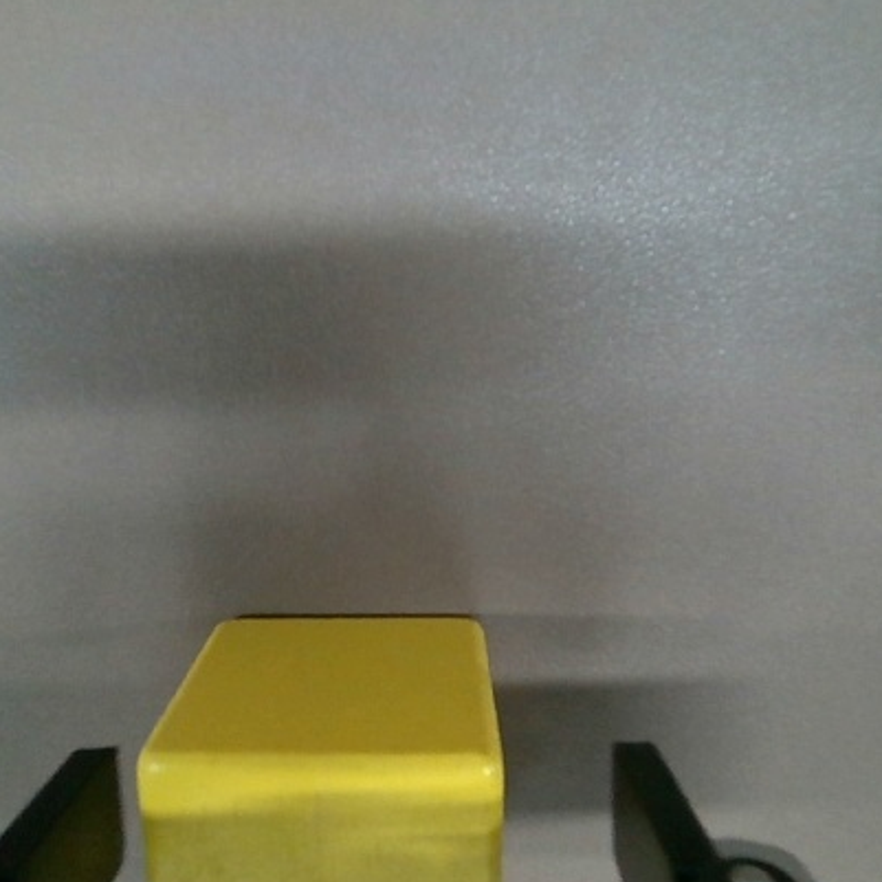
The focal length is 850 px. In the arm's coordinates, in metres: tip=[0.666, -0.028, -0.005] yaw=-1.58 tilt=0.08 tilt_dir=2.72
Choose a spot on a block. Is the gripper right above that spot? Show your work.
Block: at (331, 737)
Going straight down, the gripper lands at: (367, 762)
Error right in the image ~ -0.001 m
Error up in the image ~ 0.028 m
Image right, in the arm's axes = (cos(yaw), sin(yaw)) = (cos(-1.58), sin(-1.58)) = (-0.009, -1.000)
Image up, in the arm's axes = (-sin(yaw), cos(yaw)) = (1.000, -0.009)
Move = error right * image right + error up * image up = -0.001 * (-0.009, -1.000) + 0.028 * (1.000, -0.009) = (0.028, 0.001) m
New position = tip + move = (0.666, -0.028) + (0.028, 0.001) = (0.694, -0.027) m
Length of the move = sqrt(0.028**2 + 0.001**2) = 0.028 m
Lined up (within 0.02 m)? 0.028 >= 0.02, so no
